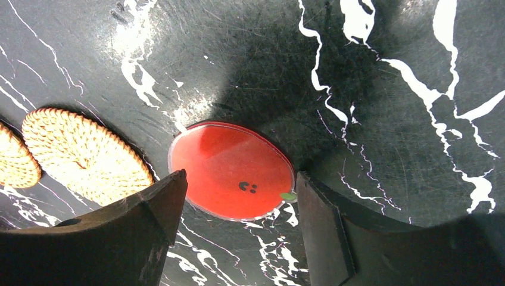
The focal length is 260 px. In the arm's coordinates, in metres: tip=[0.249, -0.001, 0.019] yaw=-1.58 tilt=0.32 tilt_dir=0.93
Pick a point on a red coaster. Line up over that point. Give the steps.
Red coaster: pixel (239, 169)
Spot straight below the gripper: (243, 167)
Gap right in the picture: about -0.003 m
Gap up in the picture: about -0.002 m
Picture right, in the arm's axes = (cos(yaw), sin(yaw)) = (cos(-1.58), sin(-1.58)) = (-0.009, -1.000)
Picture up, in the arm's axes = (-sin(yaw), cos(yaw)) = (1.000, -0.009)
Move = gap right * picture right + gap up * picture up = -0.003 * (-0.009, -1.000) + (-0.002) * (1.000, -0.009) = (-0.002, 0.003) m
Target = tip + move = (0.249, -0.001) + (-0.002, 0.003) = (0.247, 0.002) m
Distance to move = sqrt((-0.002)^2 + 0.003^2) = 0.004 m
Lined up before moving (within 0.02 m)? 0.004 < 0.02, so yes
